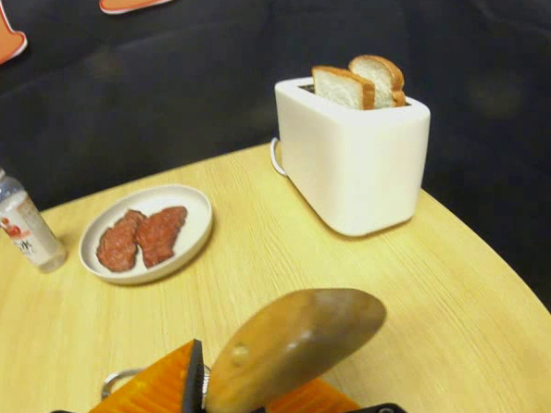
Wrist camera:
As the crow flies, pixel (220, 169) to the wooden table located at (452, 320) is 45.4cm.
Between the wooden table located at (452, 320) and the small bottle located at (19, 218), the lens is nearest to the wooden table.
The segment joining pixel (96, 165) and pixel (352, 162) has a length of 50.4cm.
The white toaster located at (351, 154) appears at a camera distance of 26.8cm.
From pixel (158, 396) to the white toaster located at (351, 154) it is 25.5cm.
